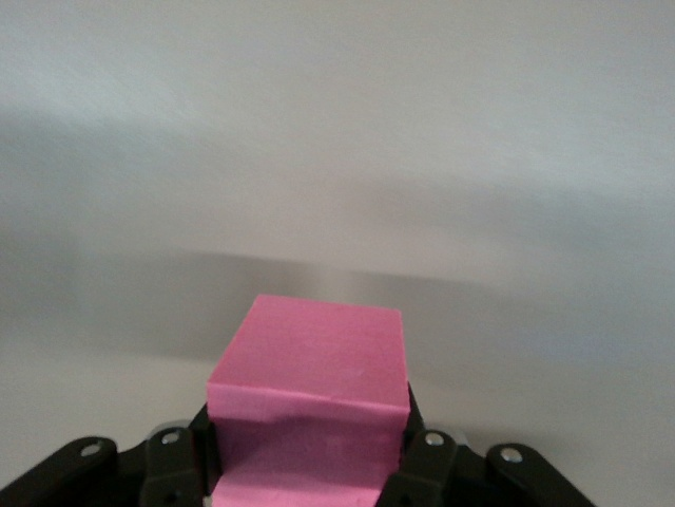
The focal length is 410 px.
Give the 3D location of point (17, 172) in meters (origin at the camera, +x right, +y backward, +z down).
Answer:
(-0.191, -0.239, -0.050)

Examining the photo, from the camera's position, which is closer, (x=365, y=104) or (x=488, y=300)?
(x=365, y=104)

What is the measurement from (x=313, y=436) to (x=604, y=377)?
24.9 cm

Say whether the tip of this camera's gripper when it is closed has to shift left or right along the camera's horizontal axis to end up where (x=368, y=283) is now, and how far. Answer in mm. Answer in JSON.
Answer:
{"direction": "right", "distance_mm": 28}

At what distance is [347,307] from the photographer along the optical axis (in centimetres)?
16.8

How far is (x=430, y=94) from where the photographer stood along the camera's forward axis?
0.233 meters

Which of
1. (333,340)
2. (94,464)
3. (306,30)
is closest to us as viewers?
(94,464)

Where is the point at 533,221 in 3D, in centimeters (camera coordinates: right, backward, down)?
(11.9, -25.2, -2.3)

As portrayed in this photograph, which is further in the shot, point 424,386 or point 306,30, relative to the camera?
point 424,386

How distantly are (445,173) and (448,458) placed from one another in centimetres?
17.5

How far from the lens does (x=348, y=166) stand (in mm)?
242

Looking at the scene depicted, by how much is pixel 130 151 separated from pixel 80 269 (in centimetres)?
8.2

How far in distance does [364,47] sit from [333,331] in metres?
0.164

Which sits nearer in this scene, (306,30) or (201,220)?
(306,30)

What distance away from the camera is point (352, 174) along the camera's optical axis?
0.799 ft

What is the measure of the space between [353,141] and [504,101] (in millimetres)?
90

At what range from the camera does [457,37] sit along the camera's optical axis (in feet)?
0.742

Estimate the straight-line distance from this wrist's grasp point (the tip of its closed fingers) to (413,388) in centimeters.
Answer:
13.2

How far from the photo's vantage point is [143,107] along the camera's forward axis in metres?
0.232

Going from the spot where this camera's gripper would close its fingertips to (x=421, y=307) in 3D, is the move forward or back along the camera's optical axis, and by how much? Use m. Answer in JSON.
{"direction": "forward", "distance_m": 0.100}

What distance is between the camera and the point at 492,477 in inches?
4.09

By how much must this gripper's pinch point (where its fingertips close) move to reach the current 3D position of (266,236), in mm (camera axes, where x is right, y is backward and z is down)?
(-35, -87, -76)

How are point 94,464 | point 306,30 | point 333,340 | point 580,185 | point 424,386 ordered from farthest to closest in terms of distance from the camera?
point 424,386, point 580,185, point 306,30, point 333,340, point 94,464

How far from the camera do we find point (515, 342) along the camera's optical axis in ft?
0.892

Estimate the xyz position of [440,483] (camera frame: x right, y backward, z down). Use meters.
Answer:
(0.022, -0.090, 0.050)

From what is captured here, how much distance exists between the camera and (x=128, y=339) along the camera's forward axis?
26.6 centimetres

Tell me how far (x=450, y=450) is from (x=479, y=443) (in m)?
0.209
